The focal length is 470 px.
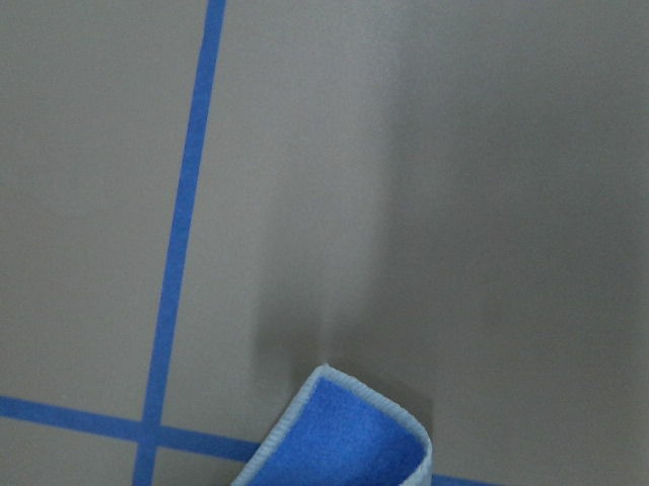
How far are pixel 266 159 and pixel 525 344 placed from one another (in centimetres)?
15.7

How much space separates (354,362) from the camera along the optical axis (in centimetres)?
23.1

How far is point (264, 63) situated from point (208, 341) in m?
0.15

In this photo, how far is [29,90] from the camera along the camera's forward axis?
261 mm

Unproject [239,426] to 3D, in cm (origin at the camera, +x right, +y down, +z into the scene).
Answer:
(-4.3, 9.3, 23.4)

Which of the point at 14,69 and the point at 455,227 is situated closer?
the point at 455,227

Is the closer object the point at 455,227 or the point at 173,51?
the point at 455,227

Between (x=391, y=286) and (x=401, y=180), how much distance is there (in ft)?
0.17

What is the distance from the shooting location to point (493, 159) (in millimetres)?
232

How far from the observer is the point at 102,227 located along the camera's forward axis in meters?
0.25

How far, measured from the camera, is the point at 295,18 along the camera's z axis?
248 mm

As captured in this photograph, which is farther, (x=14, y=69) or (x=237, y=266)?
(x=14, y=69)

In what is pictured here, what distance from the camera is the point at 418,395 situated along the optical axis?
0.741 ft

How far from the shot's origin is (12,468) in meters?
0.24

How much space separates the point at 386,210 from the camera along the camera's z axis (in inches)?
9.26

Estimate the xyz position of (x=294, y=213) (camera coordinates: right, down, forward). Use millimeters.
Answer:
(-16, -15, 240)

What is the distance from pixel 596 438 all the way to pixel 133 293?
9.34 inches

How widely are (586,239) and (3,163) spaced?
308 mm

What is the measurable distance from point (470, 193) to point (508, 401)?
0.10m

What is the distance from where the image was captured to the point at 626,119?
0.23m

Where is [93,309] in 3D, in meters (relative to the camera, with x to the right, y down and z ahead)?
(-0.122, 0.036, 0.247)
